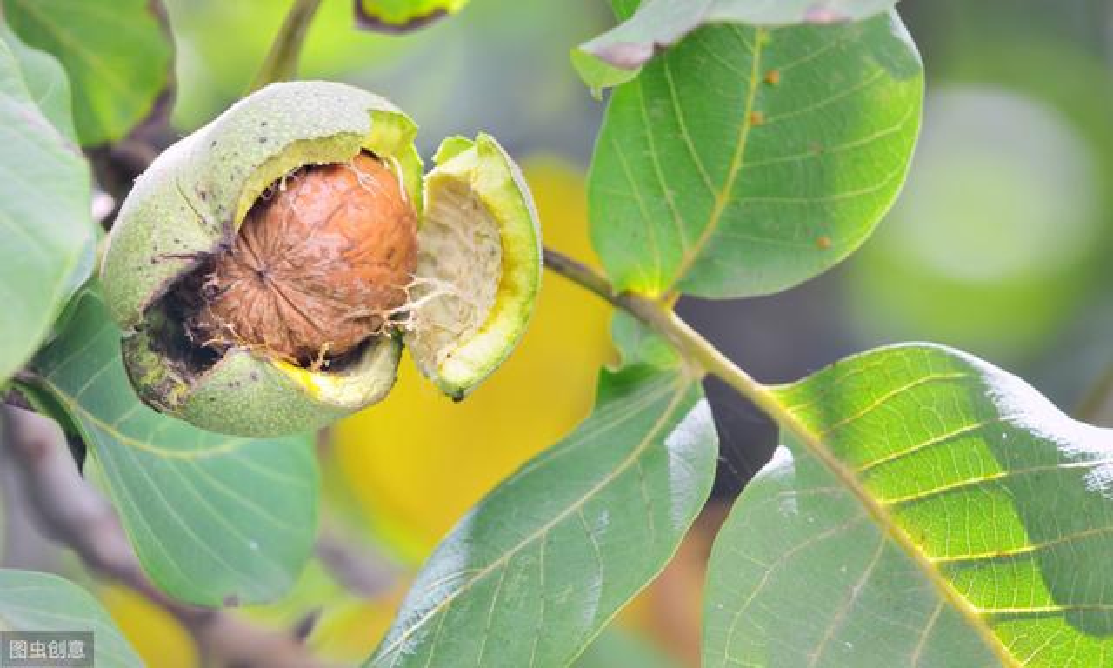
Query: dist the green husk shell @ (213,218) to the walnut @ (313,265)?
Result: approx. 1.8cm
Query: dist the spot at pixel (451,322) to the spot at pixel (152,331)?
Result: approx. 4.4cm
Query: dist the green leaf @ (755,157) to the spot at pixel (640,526)?
Result: approx. 6.3cm
Query: How far is the walnut @ (313,265) from where the picture was taken?
Result: approx. 34.1cm
Query: How far is the green husk shell @ (213,218) from where the picture was taken?
Result: approx. 33.0cm
Query: Estimate how far from the lens the green leaf @ (755,157) is.
Result: approx. 37.1cm
